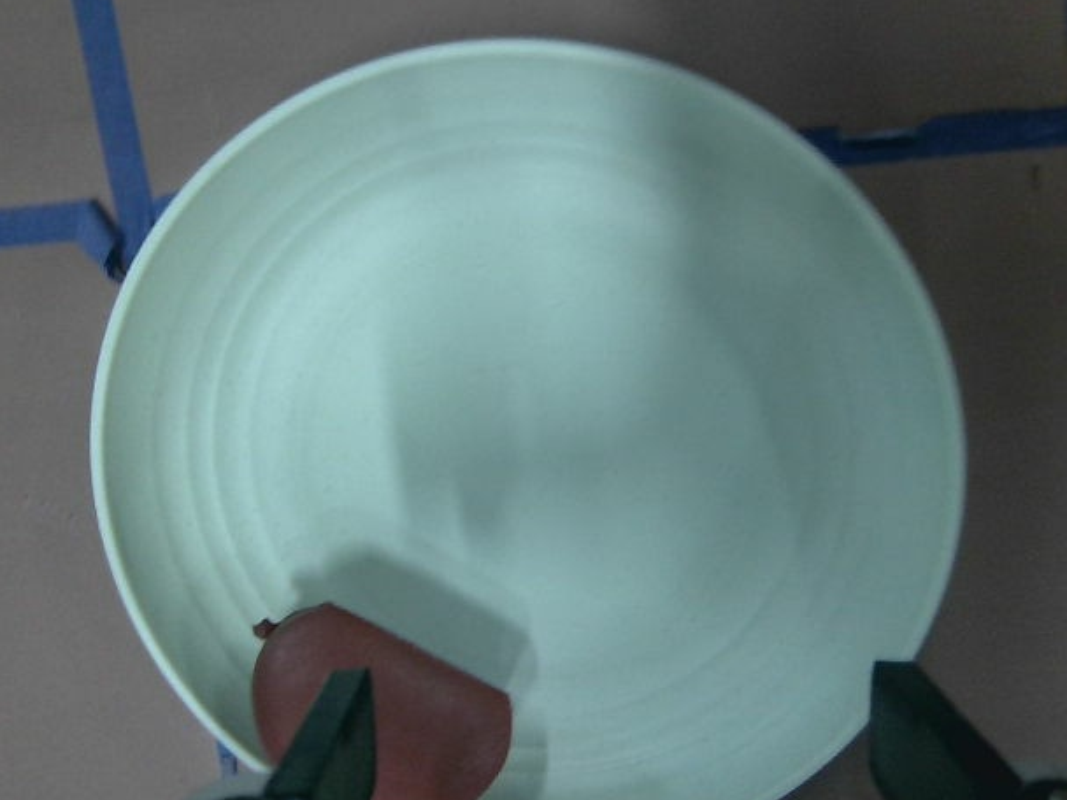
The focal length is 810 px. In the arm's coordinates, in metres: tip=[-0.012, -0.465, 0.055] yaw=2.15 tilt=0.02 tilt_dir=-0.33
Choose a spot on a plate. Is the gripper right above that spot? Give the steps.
Plate: pixel (518, 357)
Spot straight below the gripper: (603, 591)
Error right in the picture ≈ -0.021 m
Error up in the picture ≈ 0.061 m
Picture right, in the arm's axes = (cos(yaw), sin(yaw)) = (cos(2.15), sin(2.15)) = (-0.547, 0.837)
Picture up, in the arm's axes = (-sin(yaw), cos(yaw)) = (-0.837, -0.547)
Move = error right · picture right + error up · picture up = -0.021 · (-0.547, 0.837) + 0.061 · (-0.837, -0.547) = (-0.040, -0.051) m
New position = tip + move = (-0.012, -0.465) + (-0.040, -0.051) = (-0.052, -0.516) m
Length of the move = √((-0.040)² + (-0.051)²) = 0.065 m
Lined up (within 0.02 m)? 0.065 ≥ 0.02, so no
